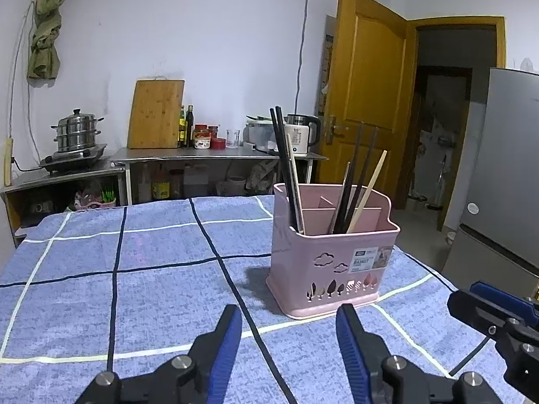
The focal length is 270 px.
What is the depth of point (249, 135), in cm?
161.3
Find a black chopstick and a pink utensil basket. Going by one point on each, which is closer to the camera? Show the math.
Black chopstick: at (280, 138), depth ≈ 26.3 cm
Pink utensil basket: at (318, 272), depth ≈ 29.5 cm
Comparison: 26.3 < 29.5
Answer: black chopstick
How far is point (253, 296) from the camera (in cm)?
33.9
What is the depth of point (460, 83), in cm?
234.1
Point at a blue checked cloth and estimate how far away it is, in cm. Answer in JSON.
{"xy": [156, 281], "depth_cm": 33.5}
